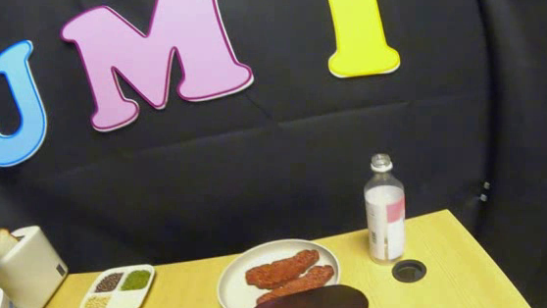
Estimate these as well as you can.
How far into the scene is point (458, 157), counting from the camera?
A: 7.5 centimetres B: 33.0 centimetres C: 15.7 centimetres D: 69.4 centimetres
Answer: D
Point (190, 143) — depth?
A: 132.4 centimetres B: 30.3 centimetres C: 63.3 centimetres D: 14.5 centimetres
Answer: C
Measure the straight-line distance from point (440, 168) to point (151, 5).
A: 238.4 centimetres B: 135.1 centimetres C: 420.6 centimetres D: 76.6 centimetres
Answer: D
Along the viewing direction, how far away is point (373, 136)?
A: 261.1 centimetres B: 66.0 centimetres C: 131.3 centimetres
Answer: B
